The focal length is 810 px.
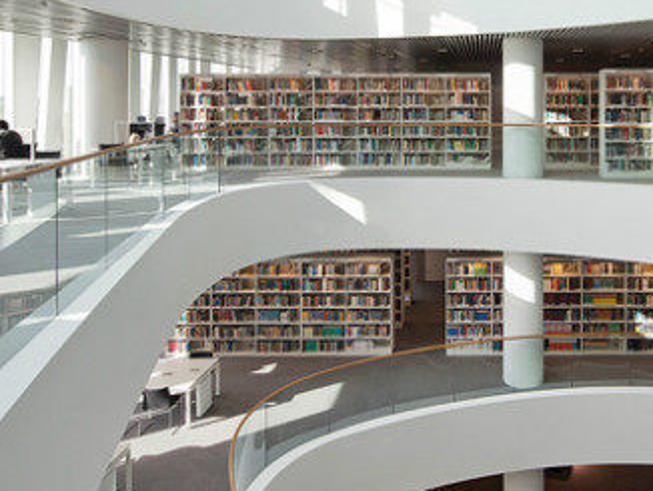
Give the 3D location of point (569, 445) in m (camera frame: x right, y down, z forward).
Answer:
(2.78, 2.24, 9.31)

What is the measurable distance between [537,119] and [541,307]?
234 centimetres

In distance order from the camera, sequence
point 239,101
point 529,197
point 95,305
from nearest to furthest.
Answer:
point 95,305
point 529,197
point 239,101

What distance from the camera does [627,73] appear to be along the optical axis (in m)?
9.36

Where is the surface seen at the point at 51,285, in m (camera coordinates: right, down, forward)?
(-1.21, 0.14, 4.08)

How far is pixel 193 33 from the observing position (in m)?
8.36

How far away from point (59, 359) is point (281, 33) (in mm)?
5832

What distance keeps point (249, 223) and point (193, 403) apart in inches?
106

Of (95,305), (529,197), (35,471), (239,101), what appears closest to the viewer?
(35,471)

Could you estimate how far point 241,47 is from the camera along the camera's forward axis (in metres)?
10.5

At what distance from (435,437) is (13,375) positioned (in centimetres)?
648

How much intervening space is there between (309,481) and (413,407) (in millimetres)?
1338

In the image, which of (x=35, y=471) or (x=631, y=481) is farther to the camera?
(x=631, y=481)

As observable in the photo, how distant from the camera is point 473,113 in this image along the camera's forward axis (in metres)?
10.1

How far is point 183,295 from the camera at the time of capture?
701cm

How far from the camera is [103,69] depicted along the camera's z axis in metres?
10.7

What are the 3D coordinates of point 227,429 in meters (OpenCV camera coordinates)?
(-1.03, 2.01, 10.09)

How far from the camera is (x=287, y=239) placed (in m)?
9.35

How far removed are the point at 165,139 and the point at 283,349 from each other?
581 centimetres

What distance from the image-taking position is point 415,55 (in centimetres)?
1195

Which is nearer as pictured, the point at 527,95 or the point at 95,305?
the point at 95,305

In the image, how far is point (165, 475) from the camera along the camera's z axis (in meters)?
9.36

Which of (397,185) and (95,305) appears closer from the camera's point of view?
(95,305)
